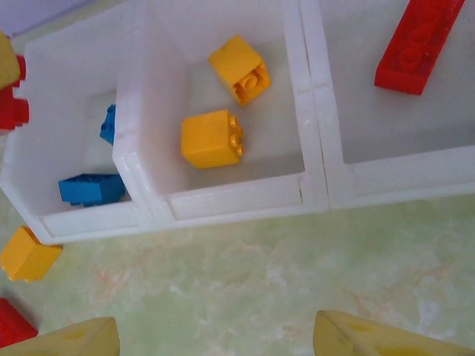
Is the right half of the image free of the loose yellow brick at column 28, row 254?
Answer: yes
From the wrist camera's view, if the gripper slides right, is it moving toward or away from the loose yellow brick at column 28, row 254?
Answer: away from
